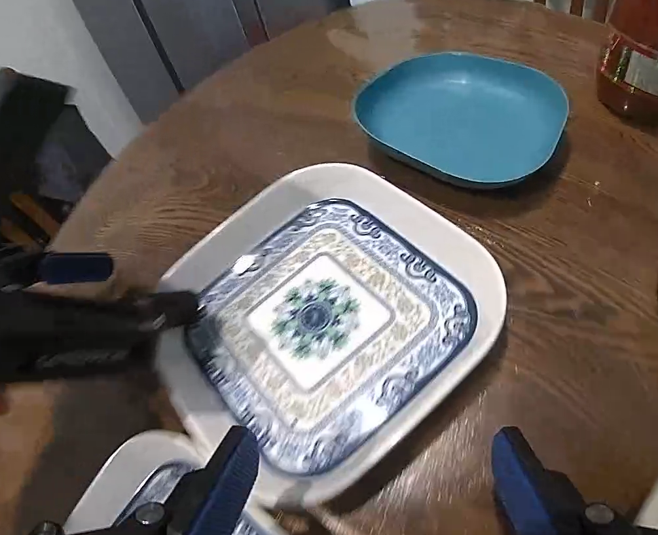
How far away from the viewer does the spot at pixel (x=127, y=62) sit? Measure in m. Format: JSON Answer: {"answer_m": 1.284}
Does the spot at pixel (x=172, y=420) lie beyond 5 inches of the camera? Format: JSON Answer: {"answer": true}
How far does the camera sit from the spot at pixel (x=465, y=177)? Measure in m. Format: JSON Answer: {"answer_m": 0.197}
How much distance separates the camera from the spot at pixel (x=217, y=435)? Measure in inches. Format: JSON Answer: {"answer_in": 6.8}
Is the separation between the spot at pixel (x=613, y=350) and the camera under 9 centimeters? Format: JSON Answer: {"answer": false}
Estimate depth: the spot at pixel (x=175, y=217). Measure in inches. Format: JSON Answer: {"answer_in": 10.4}
